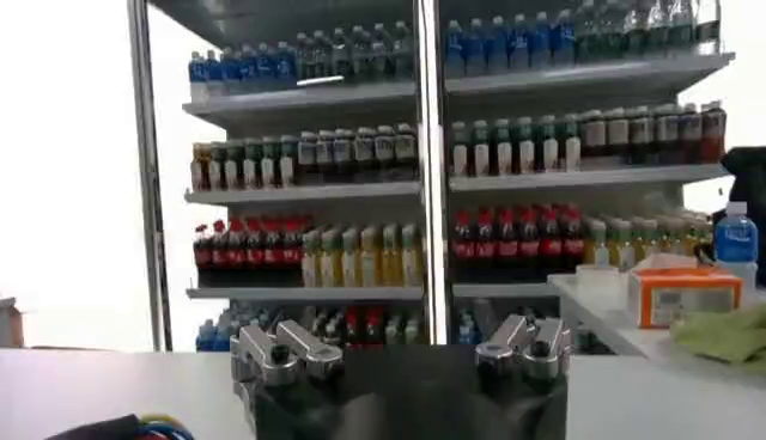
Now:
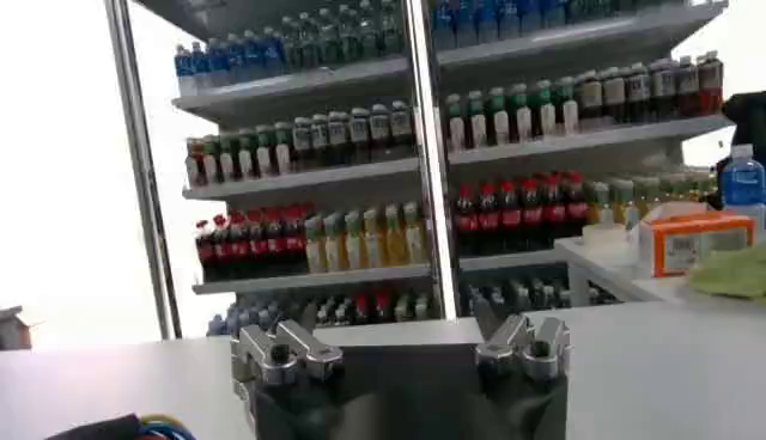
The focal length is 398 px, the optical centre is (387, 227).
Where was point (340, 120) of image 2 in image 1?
[346, 137]
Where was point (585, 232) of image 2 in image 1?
[579, 271]
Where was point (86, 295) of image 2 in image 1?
[81, 287]
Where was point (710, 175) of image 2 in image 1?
[708, 222]
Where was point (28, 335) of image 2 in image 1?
[20, 323]
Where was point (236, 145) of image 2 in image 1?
[242, 153]
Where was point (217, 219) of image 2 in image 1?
[217, 225]
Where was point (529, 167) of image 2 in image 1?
[529, 199]
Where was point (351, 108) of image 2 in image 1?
[357, 127]
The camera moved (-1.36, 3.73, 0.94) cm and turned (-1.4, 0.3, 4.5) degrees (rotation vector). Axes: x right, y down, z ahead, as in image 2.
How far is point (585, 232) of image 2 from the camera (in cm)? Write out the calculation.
Same point in image 1: (579, 271)
Lens distortion: small
Without the rotation = (579, 271) rotated by (1.4, -0.3, -4.5) degrees = (579, 246)
Parallax in y = 246 − 232 = 14 px
Pixels from centre = 246 − 227 = 19 px
Depth = (focal length × move down − pixels from centre × move ahead) / parallax = (398 × 3.73 − 19 × 0.94) / 14 = (1484.54 − 17.86) / 14 = 1466.68 / 14 = 104.8 cm
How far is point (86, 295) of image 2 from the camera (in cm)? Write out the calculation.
Same point in image 1: (81, 287)
Lens distortion: small
Without the rotation = (81, 287) rotated by (1.4, -0.3, -4.5) degrees = (84, 301)
Parallax in y = 301 − 295 = 6 px, too small to triangulate
Depth ≈ 235.2 cm
